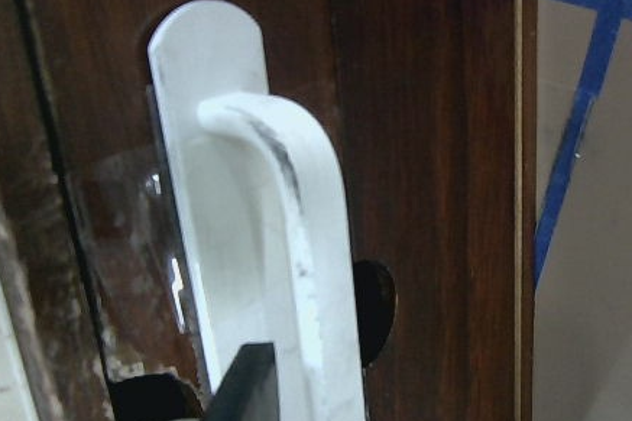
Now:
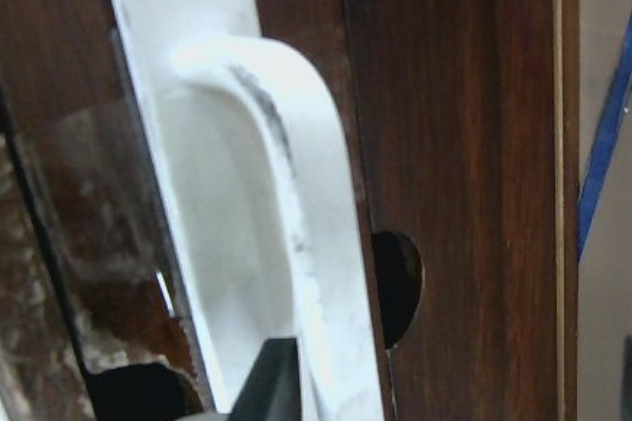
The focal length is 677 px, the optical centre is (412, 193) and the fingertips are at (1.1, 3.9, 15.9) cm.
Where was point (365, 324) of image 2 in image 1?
[354, 340]
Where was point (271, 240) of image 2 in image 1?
[270, 267]
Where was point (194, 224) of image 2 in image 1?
[207, 253]
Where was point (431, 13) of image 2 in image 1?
[409, 69]
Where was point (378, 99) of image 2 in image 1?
[362, 143]
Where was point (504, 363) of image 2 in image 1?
[466, 384]
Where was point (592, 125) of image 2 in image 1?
[547, 168]
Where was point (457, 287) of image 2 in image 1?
[426, 312]
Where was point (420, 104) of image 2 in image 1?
[397, 148]
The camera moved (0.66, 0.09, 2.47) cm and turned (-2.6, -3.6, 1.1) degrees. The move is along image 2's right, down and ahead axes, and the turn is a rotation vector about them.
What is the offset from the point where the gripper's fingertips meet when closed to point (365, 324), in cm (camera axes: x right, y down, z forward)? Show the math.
In image 1: (354, 340)
Lens distortion: small
Without the rotation = (354, 340) rotated by (2.6, 3.6, -1.1) degrees = (400, 308)
Disparity in x = 400 − 365 = 35 px
Pixels from centre = 400 − 412 = -12 px
Depth = (focal length × move right − pixels from centre × move ahead) / disparity = (677 × 0.66 − (-12) × 2.47) / 35 = (446.82 − (-29.64)) / 35 = 476.46 / 35 = 13.6 cm
Right of the camera = (x − centre x) × depth / focal length = (365 − 412) × 13.6 / 677 = -0.9 cm
Down from the camera = (y − centre y) × depth / focal length = (324 − 193) × 13.6 / 677 = 2.6 cm
Offset = (right, down, depth) − fingertips = (-0.9, 2.6, 13.6) − (1.1, 3.9, 15.9) = (-2.0, -1.3, -2.3) cm
Would the fingertips close on that exact spot? maybe
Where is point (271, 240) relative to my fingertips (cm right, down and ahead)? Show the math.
In image 1: (270, 267)
Lens distortion: small
Without the rotation = (270, 267) rotated by (2.6, 3.6, -1.1) degrees = (315, 238)
Disparity in x = 315 − 271 = 44 px
Pixels from centre = 315 − 412 = -97 px
Depth = (focal length × move right − pixels from centre × move ahead) / disparity = (677 × 0.66 − (-97) × 2.47) / 44 = (446.82 − (-239.59)) / 44 = 686.41 / 44 = 15.6 cm
Right of the camera = (x − centre x) × depth / focal length = (271 − 412) × 15.6 / 677 = -3.2 cm
Down from the camera = (y − centre y) × depth / focal length = (240 − 193) × 15.6 / 677 = 1.1 cm
Offset = (right, down, depth) − fingertips = (-3.2, 1.1, 15.6) − (1.1, 3.9, 15.9) = (-4.3, -2.8, -0.3) cm
Would the fingertips close on that exact spot? no
